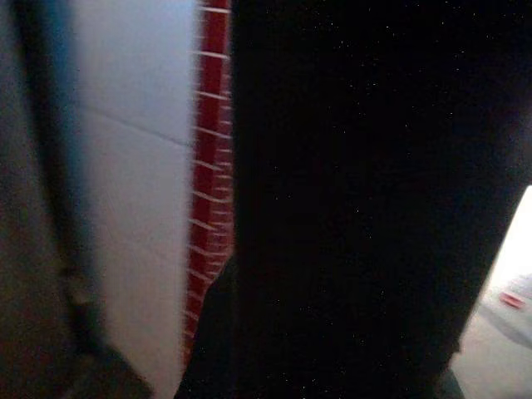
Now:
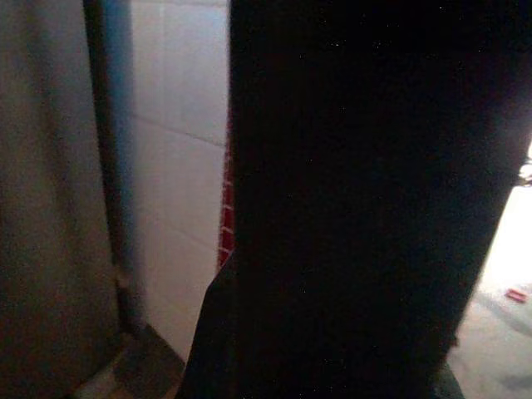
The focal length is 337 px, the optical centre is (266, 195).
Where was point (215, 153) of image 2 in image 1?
[178, 153]
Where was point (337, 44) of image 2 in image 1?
moved
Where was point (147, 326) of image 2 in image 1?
[109, 348]
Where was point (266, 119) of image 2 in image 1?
moved
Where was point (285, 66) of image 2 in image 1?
moved
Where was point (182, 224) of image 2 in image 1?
[144, 237]
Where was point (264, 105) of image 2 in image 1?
moved
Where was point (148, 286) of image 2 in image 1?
[108, 304]
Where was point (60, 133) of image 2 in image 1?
out of view
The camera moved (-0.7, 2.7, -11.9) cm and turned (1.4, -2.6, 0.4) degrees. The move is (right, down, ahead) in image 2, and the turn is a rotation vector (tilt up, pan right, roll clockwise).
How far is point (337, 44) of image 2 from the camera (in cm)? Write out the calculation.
Same point in image 1: it moved, so can't triangulate
Depth ≈ 5.3 cm
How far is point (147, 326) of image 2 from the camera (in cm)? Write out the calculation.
Same point in image 1: (109, 348)
Lens distortion: small
Without the rotation = (109, 348) rotated by (-1.4, 2.6, -0.4) degrees = (127, 356)
Disparity in y = 356 - 326 = 30 px
Pixels from centre = 356 - 195 = 161 px
Depth = (focal length * move down - pixels from centre * move ahead) / disparity = (337 * 2.7 - 161 * (-11.9)) / 30 = (909.9 - (-1915.9)) / 30 = 2825.8 / 30 = 94.2 cm
